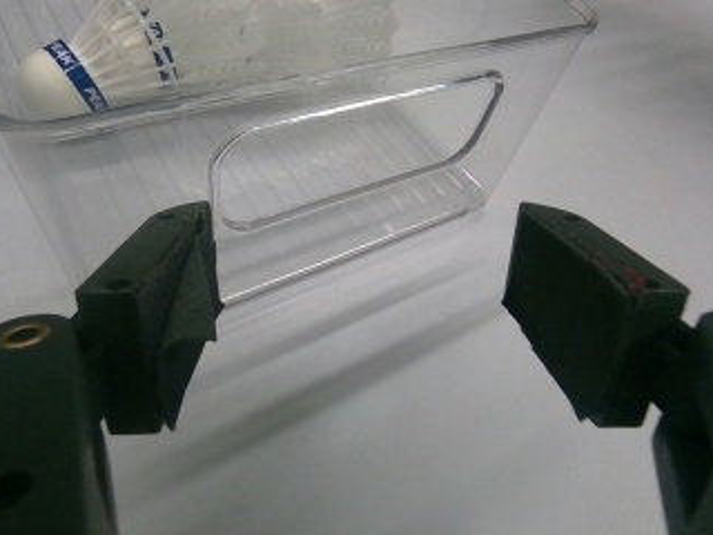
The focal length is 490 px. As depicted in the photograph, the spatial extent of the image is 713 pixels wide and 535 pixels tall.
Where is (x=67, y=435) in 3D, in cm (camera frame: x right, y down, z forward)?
(-3.4, 2.0, 5.5)

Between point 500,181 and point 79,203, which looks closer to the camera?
point 79,203

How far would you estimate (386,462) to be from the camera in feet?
0.441

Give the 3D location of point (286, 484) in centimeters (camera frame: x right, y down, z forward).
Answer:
(-1.8, 5.7, 12.6)

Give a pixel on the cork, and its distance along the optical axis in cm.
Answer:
[52,76], 15.6 cm

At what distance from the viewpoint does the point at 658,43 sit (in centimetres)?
34.0

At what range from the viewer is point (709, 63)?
337mm

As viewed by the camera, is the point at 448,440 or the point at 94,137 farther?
the point at 448,440

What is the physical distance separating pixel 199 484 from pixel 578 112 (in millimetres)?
256

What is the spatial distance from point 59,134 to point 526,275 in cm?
9.1

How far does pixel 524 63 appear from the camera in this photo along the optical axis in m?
0.134

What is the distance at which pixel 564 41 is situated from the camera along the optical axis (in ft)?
0.448

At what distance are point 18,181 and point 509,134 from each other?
17.0 centimetres

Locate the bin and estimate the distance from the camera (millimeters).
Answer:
(337, 168), 198 millimeters

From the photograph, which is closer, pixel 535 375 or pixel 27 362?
pixel 27 362

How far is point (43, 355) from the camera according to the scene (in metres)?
0.066

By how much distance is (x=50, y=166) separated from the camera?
0.081 m

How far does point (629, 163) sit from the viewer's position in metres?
0.245

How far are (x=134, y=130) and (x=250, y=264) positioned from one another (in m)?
0.082
